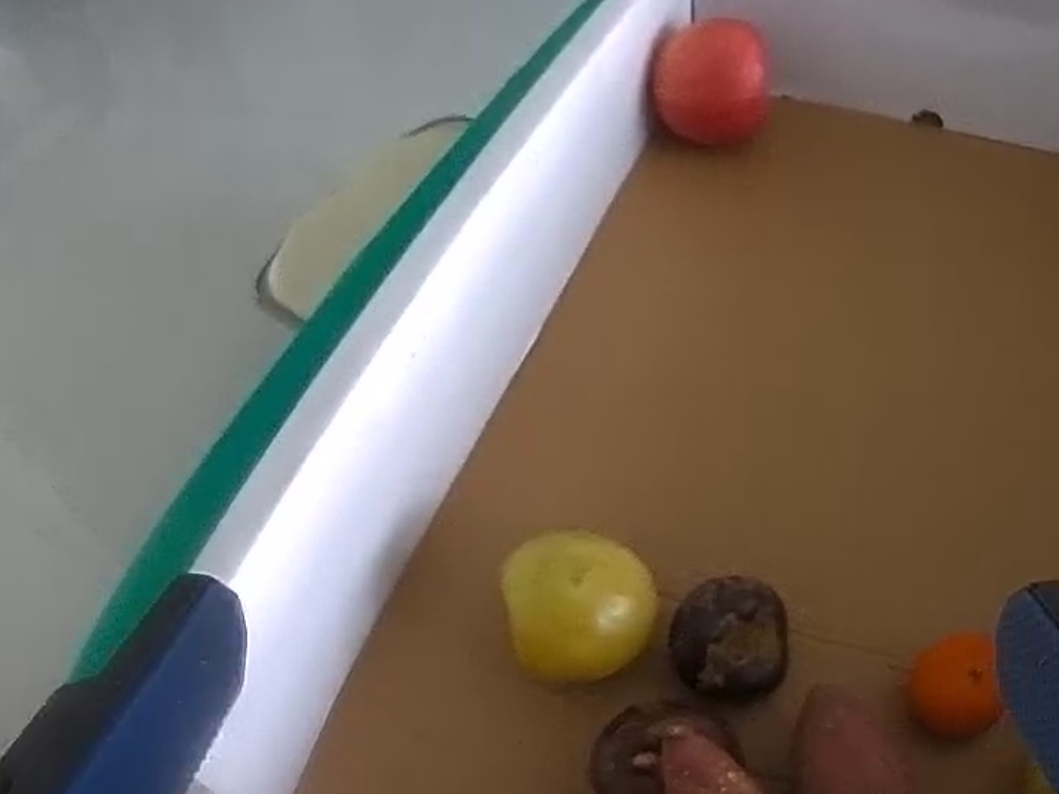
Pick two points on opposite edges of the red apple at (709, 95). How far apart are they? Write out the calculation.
Physical size ≈ 6.6 cm
Endpoints: (709, 19), (709, 148)
Size in pixels = 148 - 19 = 129 px
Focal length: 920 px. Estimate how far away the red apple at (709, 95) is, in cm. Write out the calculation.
Distance = focal length * physical size / size in pixels = 920 * 6.6 / 129 = 47.1 cm
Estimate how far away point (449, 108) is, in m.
1.552
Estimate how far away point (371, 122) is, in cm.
154.6
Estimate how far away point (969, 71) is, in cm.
45.7
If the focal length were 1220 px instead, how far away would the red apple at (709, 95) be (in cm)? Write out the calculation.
Distance = focal length * physical size / size in pixels = 1220 * 6.6 / 129 = 62.4 cm
